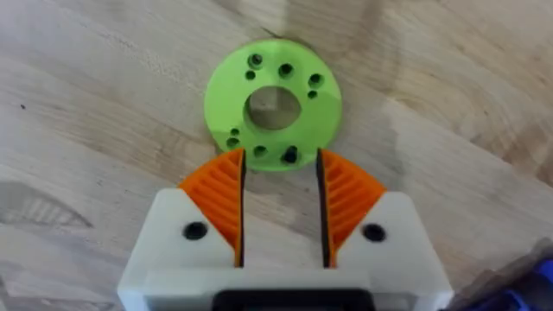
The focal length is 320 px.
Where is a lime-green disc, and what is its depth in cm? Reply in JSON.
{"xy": [271, 63], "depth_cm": 18.8}
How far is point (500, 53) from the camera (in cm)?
20.4
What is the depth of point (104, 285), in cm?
30.6
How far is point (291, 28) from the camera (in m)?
0.198
